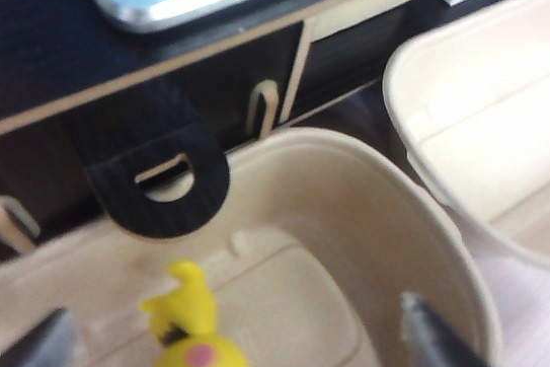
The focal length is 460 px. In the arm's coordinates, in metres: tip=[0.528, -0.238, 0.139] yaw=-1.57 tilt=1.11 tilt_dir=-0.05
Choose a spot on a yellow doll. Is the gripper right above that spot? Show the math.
Yellow doll: at (191, 335)
Where the gripper would land: (230, 362)
Gap right in the picture ≈ -0.013 m
Gap up in the picture ≈ 0.008 m
Picture right, in the arm's axes = (cos(yaw), sin(yaw)) = (cos(-1.57), sin(-1.57)) = (0.001, -1.000)
Picture up, in the arm's axes = (-sin(yaw), cos(yaw)) = (1.000, 0.001)
Move = gap right · picture right + gap up · picture up = -0.013 · (0.001, -1.000) + 0.008 · (1.000, 0.001) = (0.008, 0.013) m
Target = tip + move = (0.528, -0.238) + (0.008, 0.013) = (0.536, -0.225) m
Distance to move = √(0.008² + 0.013²) = 0.015 m
Lined up (within 0.02 m)? 0.015 < 0.02, so yes
